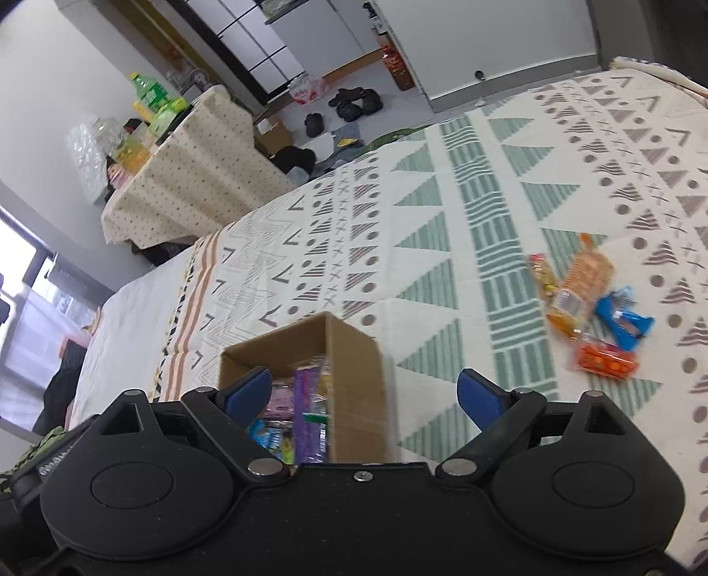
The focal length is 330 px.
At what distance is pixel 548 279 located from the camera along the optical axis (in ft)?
0.903

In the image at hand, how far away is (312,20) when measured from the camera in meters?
1.782

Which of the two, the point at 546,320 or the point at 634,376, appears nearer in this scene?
the point at 634,376

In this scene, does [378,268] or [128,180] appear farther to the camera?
[128,180]

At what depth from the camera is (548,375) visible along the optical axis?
0.803ft

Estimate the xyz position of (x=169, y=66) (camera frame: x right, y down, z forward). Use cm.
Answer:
(-176.2, -204.9, 210.0)

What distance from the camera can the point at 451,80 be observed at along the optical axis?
123.7cm

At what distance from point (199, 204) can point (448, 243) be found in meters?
0.707

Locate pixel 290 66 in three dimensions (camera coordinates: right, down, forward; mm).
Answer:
(-665, -2075, 2490)

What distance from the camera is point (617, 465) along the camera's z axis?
0.045 meters

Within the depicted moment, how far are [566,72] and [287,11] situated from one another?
1.903 metres

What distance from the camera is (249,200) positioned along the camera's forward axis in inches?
33.37

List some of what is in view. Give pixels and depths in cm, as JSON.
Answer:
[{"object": "dotted cloth", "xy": [194, 176], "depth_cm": 75.2}, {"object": "orange packet", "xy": [579, 283], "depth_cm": 24.0}]

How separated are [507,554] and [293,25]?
2714 mm

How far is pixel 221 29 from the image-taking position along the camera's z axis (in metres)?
2.080

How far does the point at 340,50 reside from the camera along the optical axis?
200.8 centimetres

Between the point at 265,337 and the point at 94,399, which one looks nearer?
the point at 265,337

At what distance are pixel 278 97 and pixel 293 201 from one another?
276.8 centimetres
